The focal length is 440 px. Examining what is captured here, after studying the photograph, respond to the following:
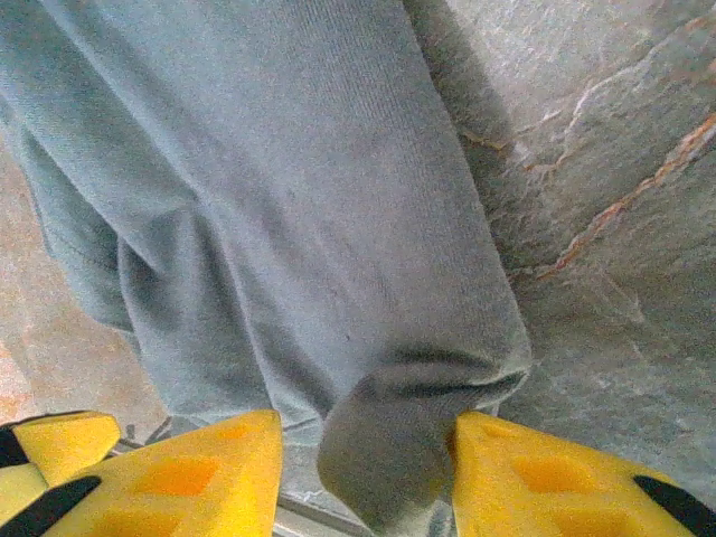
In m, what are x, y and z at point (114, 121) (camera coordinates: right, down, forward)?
(-0.077, -0.044, 0.134)

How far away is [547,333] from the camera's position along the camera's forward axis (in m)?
0.103

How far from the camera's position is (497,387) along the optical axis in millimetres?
100

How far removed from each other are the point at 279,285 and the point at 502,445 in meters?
0.079

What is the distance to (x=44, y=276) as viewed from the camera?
325 mm

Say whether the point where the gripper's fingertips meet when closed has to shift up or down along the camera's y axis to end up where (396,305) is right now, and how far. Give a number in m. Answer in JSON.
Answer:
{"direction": "up", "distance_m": 0.025}

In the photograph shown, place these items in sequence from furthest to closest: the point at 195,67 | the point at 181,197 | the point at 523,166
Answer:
the point at 181,197 > the point at 195,67 > the point at 523,166

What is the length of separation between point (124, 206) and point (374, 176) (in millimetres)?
92

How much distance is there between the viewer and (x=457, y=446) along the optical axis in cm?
8.6

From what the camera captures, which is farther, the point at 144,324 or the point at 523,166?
the point at 144,324

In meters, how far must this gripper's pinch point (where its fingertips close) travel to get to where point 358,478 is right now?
0.011

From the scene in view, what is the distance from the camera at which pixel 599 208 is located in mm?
85

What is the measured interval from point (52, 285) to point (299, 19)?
0.328 meters

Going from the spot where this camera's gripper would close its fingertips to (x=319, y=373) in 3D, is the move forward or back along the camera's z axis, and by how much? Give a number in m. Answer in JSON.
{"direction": "forward", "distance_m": 0.042}

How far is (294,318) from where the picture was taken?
0.434 feet

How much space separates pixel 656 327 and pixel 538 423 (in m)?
0.043

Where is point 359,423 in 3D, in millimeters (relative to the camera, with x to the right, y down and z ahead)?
(-1, 35, 97)

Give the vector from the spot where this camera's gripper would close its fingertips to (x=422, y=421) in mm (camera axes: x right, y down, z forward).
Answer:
(12, -2, 0)

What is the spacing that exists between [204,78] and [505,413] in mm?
122

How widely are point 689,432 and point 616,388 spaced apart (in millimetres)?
16

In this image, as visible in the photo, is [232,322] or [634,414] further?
[232,322]

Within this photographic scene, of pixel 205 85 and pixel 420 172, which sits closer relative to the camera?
pixel 420 172

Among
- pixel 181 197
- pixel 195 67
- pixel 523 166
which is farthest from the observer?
pixel 181 197

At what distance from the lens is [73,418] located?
272 millimetres

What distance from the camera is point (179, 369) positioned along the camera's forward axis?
147 mm

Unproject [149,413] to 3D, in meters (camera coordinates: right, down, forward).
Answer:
(-0.157, 0.109, 0.320)

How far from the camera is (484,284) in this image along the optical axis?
94 mm
